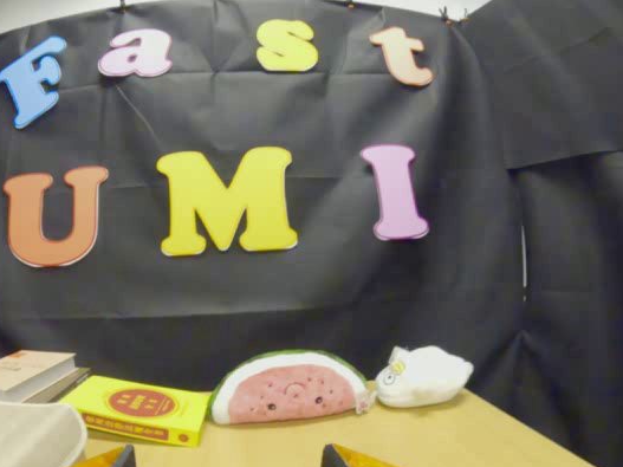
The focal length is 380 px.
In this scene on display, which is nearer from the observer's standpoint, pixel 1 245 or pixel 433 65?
pixel 1 245

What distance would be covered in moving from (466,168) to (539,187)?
249 mm

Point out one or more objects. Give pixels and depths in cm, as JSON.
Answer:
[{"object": "wooden table", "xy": [513, 462], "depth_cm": 41.4}]

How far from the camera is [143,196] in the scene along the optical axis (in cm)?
95.9

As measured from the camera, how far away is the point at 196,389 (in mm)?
903

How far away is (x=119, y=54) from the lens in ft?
3.264

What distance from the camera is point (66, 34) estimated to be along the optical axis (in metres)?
0.976

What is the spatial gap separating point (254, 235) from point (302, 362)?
17.25 inches

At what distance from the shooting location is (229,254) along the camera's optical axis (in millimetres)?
981

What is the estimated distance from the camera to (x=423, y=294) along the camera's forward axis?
1.076 metres

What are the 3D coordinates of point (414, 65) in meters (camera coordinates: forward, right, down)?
(1.152, 0.375, -0.661)

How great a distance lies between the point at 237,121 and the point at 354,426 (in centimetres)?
92.2

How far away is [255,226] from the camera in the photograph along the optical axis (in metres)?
1.003

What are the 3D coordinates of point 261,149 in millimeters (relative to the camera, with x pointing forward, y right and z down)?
(1034, -130, -270)

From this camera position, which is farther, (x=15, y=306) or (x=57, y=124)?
(x=57, y=124)

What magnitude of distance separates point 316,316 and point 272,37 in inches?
39.78

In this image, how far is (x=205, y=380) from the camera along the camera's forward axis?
2.994 feet

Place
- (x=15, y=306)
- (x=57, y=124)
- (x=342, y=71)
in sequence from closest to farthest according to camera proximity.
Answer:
(x=15, y=306) < (x=57, y=124) < (x=342, y=71)
